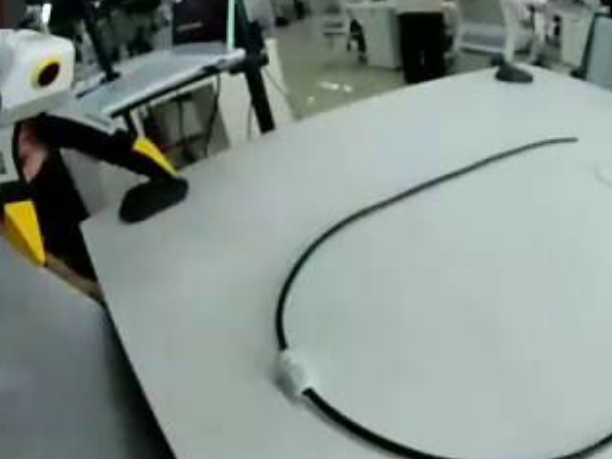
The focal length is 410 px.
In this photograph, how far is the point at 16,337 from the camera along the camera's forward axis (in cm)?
22.6

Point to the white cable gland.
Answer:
[293, 374]

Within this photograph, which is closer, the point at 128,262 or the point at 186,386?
the point at 186,386

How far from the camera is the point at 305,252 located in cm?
35.6

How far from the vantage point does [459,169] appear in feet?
1.488

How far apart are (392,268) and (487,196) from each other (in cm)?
15.4

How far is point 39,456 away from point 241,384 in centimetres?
14.3

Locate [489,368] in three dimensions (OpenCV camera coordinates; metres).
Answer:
(0.123, 0.086, 0.240)

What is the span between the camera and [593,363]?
225mm

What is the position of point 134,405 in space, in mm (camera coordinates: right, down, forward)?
(-131, 131, 271)

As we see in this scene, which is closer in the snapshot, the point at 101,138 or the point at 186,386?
the point at 186,386

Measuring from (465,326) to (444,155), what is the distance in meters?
0.271

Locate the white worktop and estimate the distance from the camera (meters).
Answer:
[564,279], 0.292 meters

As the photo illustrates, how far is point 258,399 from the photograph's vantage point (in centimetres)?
25.0

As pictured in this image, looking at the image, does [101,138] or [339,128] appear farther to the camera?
[339,128]

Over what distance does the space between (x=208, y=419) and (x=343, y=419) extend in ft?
0.296

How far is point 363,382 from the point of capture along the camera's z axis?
0.816 ft

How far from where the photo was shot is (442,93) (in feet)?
2.233

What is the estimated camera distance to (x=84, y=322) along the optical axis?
0.308m
